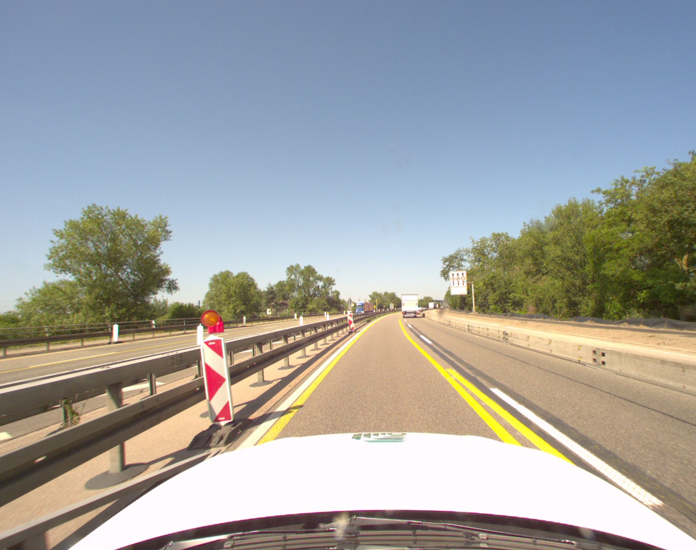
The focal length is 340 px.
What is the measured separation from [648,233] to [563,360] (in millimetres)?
16741

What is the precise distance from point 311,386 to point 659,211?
20070 millimetres

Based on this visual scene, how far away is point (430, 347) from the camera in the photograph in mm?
12099

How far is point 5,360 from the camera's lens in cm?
1576

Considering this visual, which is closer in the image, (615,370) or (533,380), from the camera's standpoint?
(533,380)

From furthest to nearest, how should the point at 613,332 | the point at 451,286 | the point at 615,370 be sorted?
the point at 451,286 > the point at 613,332 > the point at 615,370

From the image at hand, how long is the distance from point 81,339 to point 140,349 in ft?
16.4

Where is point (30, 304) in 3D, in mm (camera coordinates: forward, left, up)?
(30807, 26606, -2597)

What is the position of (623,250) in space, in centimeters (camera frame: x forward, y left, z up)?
(1836, -1594, 140)

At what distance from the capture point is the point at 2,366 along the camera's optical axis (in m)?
13.9

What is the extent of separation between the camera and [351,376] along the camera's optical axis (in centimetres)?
737

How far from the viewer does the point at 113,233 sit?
3176cm

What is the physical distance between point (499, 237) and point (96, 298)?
189 ft

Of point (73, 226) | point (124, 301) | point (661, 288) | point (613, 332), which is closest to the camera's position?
point (613, 332)

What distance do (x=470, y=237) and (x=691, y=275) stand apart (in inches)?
1876

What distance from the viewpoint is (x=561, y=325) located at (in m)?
19.1

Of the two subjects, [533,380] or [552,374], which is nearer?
[533,380]

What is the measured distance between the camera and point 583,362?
26.3 ft

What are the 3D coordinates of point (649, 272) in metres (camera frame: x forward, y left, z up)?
(19.01, -18.29, 0.18)

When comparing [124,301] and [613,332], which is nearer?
[613,332]

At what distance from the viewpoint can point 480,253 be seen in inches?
2440

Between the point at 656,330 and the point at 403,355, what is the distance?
12.4 m

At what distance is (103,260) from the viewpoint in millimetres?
32097
